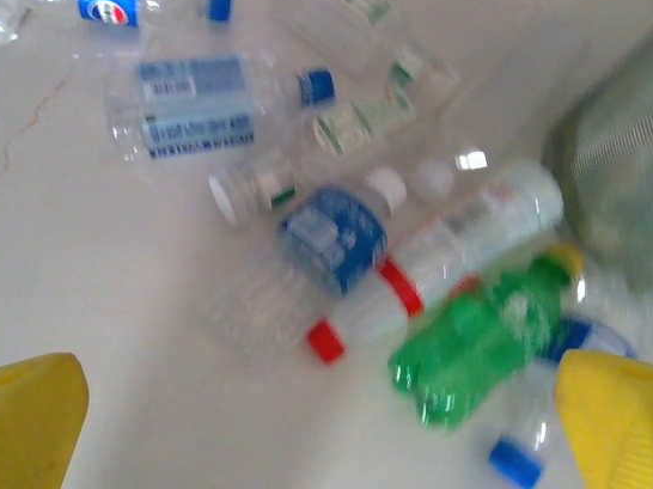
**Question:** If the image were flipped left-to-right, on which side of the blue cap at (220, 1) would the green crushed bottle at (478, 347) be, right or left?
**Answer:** left

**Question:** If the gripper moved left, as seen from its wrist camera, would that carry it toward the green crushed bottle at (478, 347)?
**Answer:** no

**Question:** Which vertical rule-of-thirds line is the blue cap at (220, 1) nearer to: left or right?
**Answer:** left

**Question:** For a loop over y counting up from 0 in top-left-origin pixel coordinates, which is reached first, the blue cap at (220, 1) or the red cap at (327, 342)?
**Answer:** the blue cap

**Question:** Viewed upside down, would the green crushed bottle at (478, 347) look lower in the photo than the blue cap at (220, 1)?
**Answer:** no

